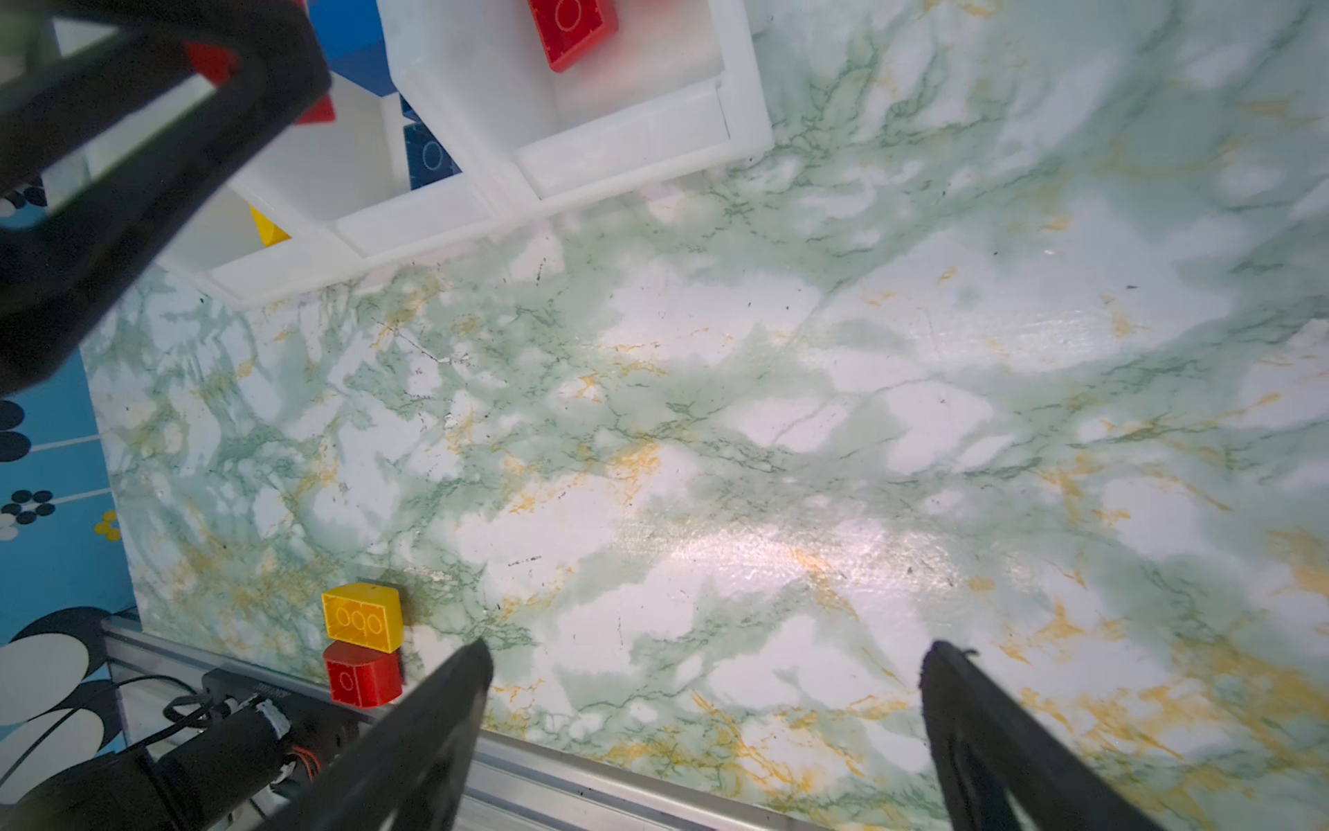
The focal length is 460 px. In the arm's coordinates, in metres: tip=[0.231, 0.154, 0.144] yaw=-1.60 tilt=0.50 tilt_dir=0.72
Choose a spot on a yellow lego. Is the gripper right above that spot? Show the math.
Yellow lego: pixel (362, 607)
Spot straight below the gripper: (793, 487)
Error right in the image ≈ -0.288 m
Error up in the image ≈ -0.102 m
Image right, in the arm's axes = (cos(yaw), sin(yaw)) = (cos(-1.60), sin(-1.60)) = (-0.029, -1.000)
Image up, in the arm's axes = (-sin(yaw), cos(yaw)) = (1.000, -0.029)
Move = error right × image right + error up × image up = -0.288 × (-0.029, -1.000) + (-0.102) × (1.000, -0.029) = (-0.094, 0.291) m
Goal = tip + move = (0.231, 0.154) + (-0.094, 0.291) = (0.137, 0.445) m
Length of the move = √((-0.094)² + 0.291²) = 0.306 m
Lined up (within 0.02 m)? 0.306 ≥ 0.02, so no
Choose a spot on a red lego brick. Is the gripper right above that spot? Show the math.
Red lego brick: pixel (362, 670)
Spot straight below the gripper: (793, 487)
Error right in the image ≈ -0.294 m
Error up in the image ≈ -0.148 m
Image right, in the arm's axes = (cos(yaw), sin(yaw)) = (cos(-1.60), sin(-1.60)) = (-0.029, -1.000)
Image up, in the arm's axes = (-sin(yaw), cos(yaw)) = (1.000, -0.029)
Move = error right × image right + error up × image up = -0.294 × (-0.029, -1.000) + (-0.148) × (1.000, -0.029) = (-0.139, 0.298) m
Goal = tip + move = (0.231, 0.154) + (-0.139, 0.298) = (0.092, 0.452) m
Length of the move = √((-0.139)² + 0.298²) = 0.329 m
Lined up (within 0.02 m)? 0.329 ≥ 0.02, so no
